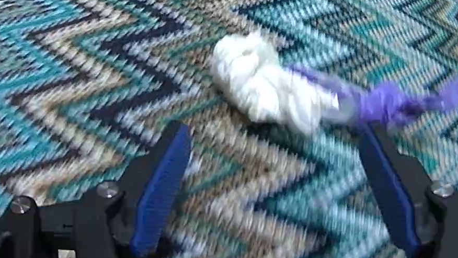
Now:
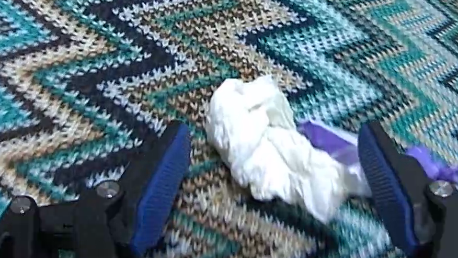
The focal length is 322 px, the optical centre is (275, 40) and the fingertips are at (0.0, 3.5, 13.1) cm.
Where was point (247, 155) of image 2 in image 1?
[244, 81]
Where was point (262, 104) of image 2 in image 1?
[254, 49]
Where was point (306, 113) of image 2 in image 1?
[291, 64]
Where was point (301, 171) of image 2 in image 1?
[287, 91]
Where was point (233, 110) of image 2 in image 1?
[232, 51]
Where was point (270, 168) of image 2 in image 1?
[263, 91]
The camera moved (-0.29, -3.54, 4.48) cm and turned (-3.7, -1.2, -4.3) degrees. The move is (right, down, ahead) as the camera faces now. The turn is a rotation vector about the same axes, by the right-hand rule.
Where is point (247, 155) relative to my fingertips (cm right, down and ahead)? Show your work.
Match in image 1: (244, 81)
Lens distortion: small
With the camera's turn undone = (244, 81) rotated by (3.7, 1.2, 4.3) degrees = (249, 58)
Shift in y = 58 - 155 = -97 px
Pixels from centre = 58 - 40 = 18 px
Depth = (focal length * move down - pixels from centre * move ahead) / shift = (322 * (-3.54) - 18 * 4.48) / (-97) = (-1139.88 - 80.64) / (-97) = -1220.52 / (-97) = 12.6 cm
Right of the camera ≈ -1.1 cm
Down from the camera ≈ 4.7 cm
From the fingertips = (right, down, depth) - fingertips = (-1.1, 4.7, 12.6) - (0.0, 3.5, 13.1) = (-1.1, 1.2, -0.5) cm
If I closed now, would that point be between the fingertips? maybe
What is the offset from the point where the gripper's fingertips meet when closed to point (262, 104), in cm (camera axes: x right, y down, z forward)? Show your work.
Match in image 1: (254, 49)
Lens distortion: small
With the camera's turn undone = (254, 49) rotated by (3.7, 1.2, 4.3) degrees = (261, 27)
Shift in y = 27 - 104 = -77 px
Pixels from centre = 27 - 40 = -13 px
Depth = (focal length * move down - pixels from centre * move ahead) / shift = (322 * (-3.54) - (-13) * 4.48) / (-77) = (-1139.88 - (-58.24)) / (-77) = -1081.64 / (-77) = 14.0 cm
Right of the camera = (x - centre x) * depth / focal length = (262 - 275) * 14.0 / 322 = -0.6 cm
Down from the camera = (y - centre y) * depth / focal length = (104 - 40) * 14.0 / 322 = 2.8 cm
From the fingertips = (right, down, depth) - fingertips = (-0.6, 2.8, 14.0) - (0.0, 3.5, 13.1) = (-0.6, -0.7, 0.9) cm
If I closed now, would that point be between the fingertips? maybe
